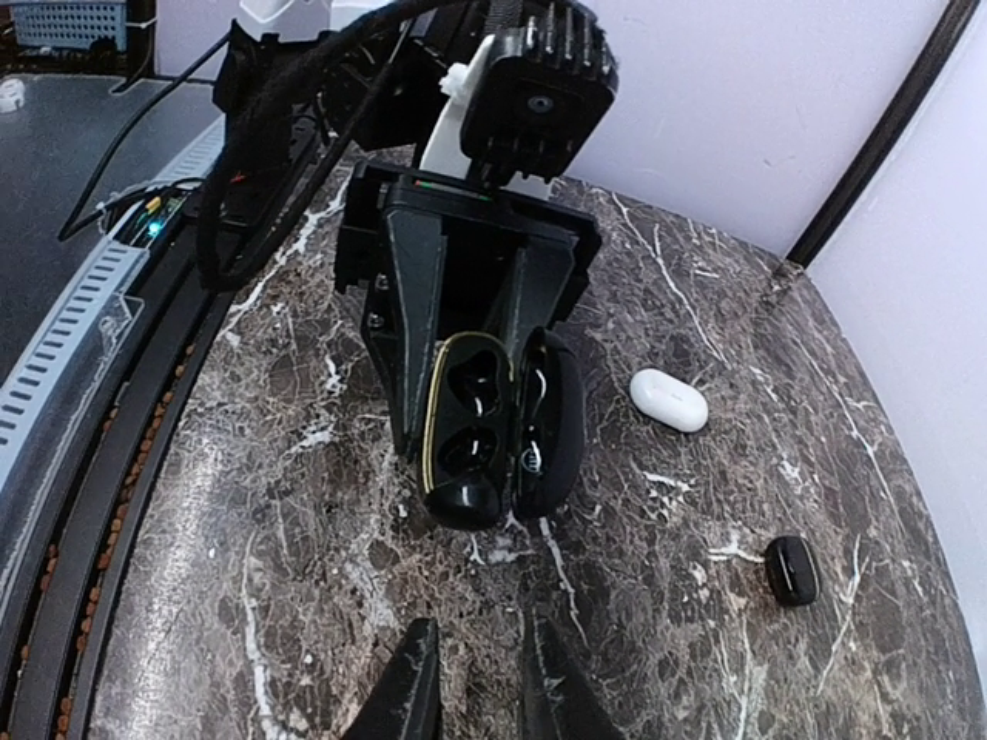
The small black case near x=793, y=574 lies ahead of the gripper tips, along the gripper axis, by 14.8 cm.
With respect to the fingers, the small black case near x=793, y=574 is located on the right.
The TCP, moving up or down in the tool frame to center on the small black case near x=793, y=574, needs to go 16.6 cm down.
